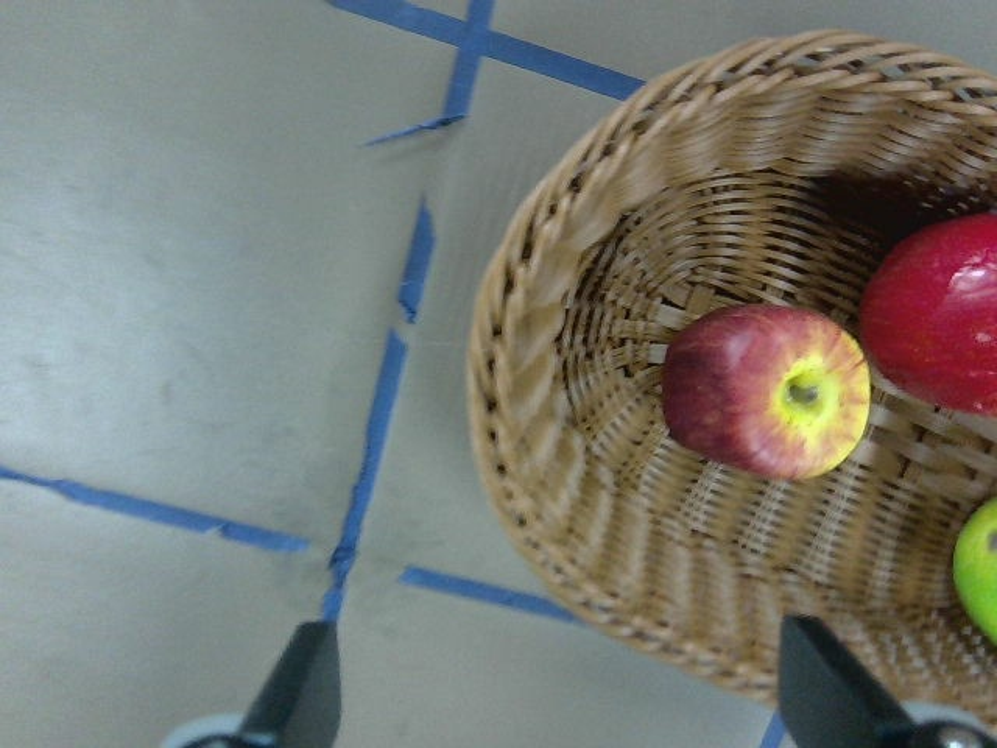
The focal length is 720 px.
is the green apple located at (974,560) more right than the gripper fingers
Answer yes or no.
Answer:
Yes
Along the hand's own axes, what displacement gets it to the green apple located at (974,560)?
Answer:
Right: 7.8 inches, then down: 1.5 inches, then forward: 6.1 inches
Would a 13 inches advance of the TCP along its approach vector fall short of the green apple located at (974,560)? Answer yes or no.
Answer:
No
